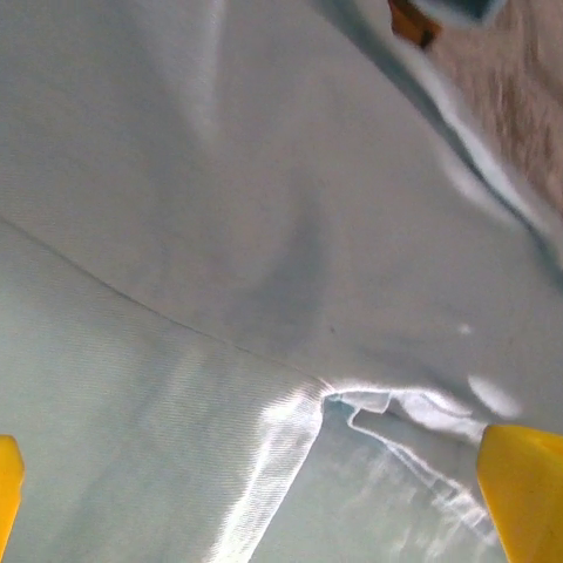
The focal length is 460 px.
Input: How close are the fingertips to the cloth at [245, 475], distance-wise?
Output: About 14.9 cm.
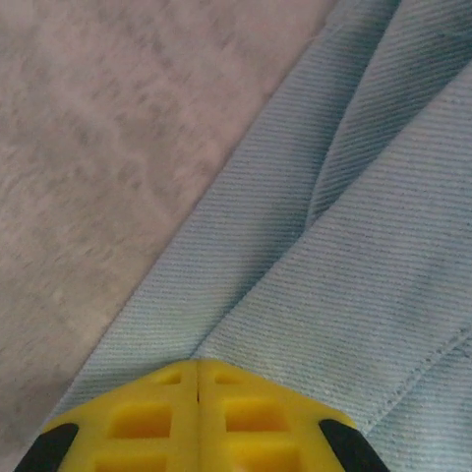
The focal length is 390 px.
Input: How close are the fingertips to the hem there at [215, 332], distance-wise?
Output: About 1.5 cm.
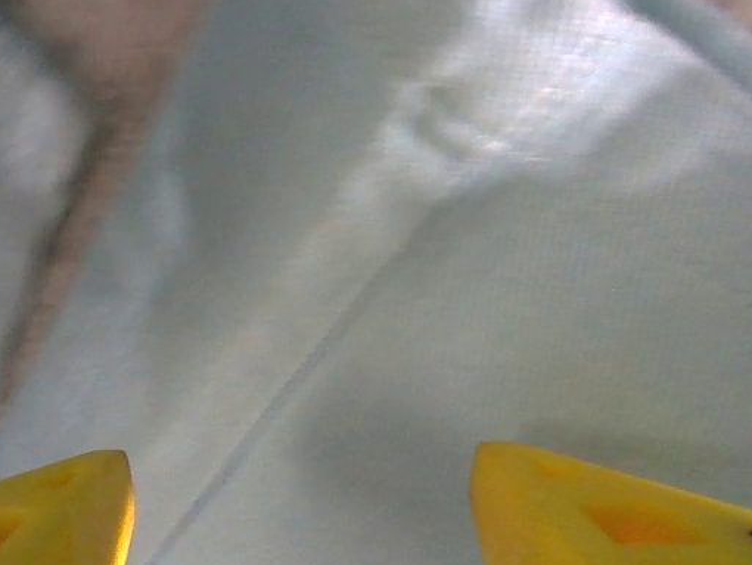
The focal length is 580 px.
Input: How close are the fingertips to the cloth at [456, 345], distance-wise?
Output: About 3.5 cm.
